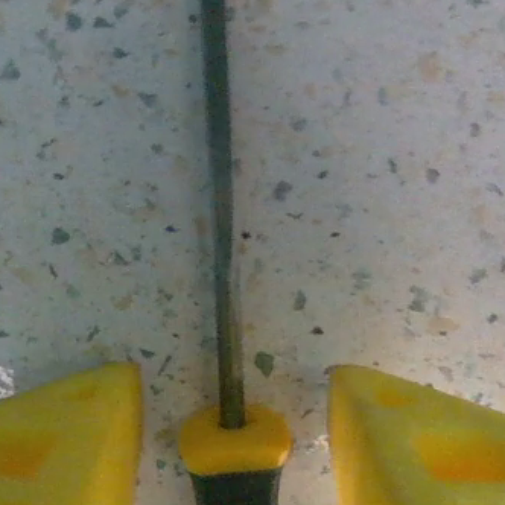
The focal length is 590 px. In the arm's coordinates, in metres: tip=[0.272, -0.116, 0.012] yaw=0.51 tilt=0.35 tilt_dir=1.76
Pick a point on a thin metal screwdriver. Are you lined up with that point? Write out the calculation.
Thin metal screwdriver: at (215, 120)
Where the gripper would land: (232, 388)
Gap right in the image ≈ -0.003 m
Gap up in the image ≈ 0.043 m
Image right, in the arm's axes = (cos(yaw), sin(yaw)) = (cos(0.51), sin(0.51)) = (0.873, 0.488)
Image up, in the arm's axes = (-sin(yaw), cos(yaw)) = (-0.488, 0.873)
Move = gap right × image right + gap up × image up = -0.003 × (0.873, 0.488) + 0.043 × (-0.488, 0.873) = (-0.024, 0.036) m
Goal = tip + move = (0.272, -0.116) + (-0.024, 0.036) = (0.248, -0.080) m
Distance to move = √((-0.024)² + 0.036²) = 0.043 m
Lined up (within 0.02 m)? 0.043 ≥ 0.02, so no
